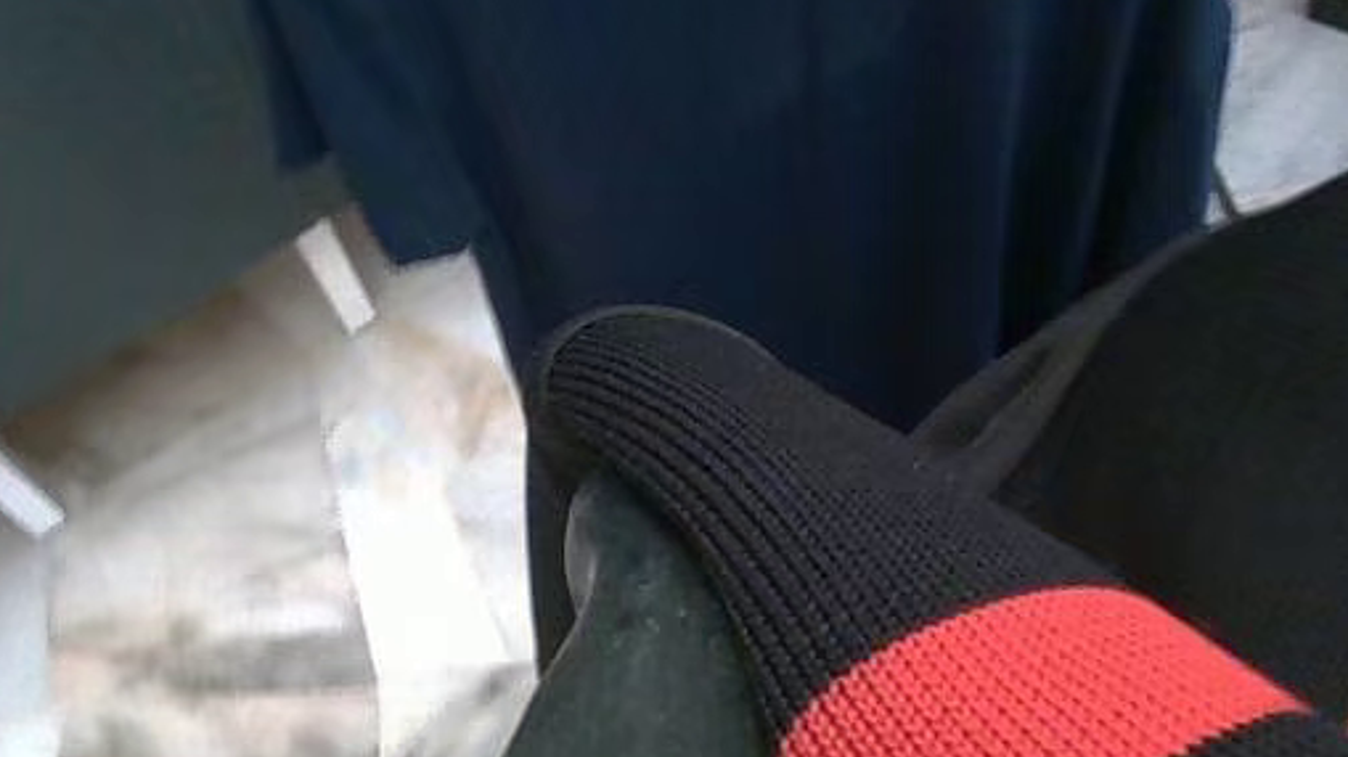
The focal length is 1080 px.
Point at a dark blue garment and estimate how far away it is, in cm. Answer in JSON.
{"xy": [626, 17], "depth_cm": 46.3}
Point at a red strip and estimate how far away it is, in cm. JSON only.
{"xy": [981, 737], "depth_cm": 6.3}
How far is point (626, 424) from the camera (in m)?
0.085
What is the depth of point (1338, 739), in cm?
6.8
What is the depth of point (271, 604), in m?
1.052
